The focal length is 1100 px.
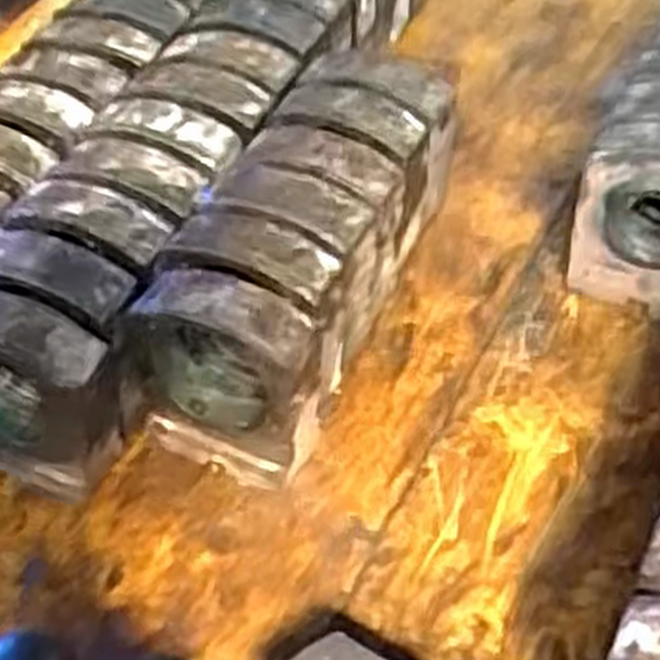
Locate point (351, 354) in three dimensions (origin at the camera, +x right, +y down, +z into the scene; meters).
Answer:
(0.020, 0.025, 1.118)

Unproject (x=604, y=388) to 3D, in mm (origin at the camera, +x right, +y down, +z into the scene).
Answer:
(262, 57, 1095)

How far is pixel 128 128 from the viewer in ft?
3.510

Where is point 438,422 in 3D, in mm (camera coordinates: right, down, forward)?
(102, 89, 1073)

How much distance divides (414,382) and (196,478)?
24.0cm

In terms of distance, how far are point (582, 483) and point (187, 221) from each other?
1.400 ft

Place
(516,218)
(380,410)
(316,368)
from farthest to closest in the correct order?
(516,218), (380,410), (316,368)

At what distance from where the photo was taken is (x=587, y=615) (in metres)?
0.926

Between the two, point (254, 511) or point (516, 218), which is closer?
point (254, 511)

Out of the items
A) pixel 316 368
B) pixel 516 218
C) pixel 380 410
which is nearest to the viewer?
pixel 316 368

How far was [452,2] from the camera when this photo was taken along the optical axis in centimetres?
148.2

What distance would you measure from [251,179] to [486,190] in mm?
366

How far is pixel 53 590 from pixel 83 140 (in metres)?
0.430

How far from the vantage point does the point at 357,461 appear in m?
1.042

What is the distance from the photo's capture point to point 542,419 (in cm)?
107.4

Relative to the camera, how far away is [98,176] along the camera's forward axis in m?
1.010

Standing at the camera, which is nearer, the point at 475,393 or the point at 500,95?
the point at 475,393

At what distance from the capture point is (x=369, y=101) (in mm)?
1051

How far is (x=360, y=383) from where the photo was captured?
111.1 centimetres

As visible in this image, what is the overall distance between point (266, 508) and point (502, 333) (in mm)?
308

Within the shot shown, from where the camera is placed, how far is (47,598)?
37.00 inches

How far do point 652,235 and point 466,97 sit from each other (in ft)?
1.078

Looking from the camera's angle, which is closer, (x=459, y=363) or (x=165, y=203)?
(x=165, y=203)
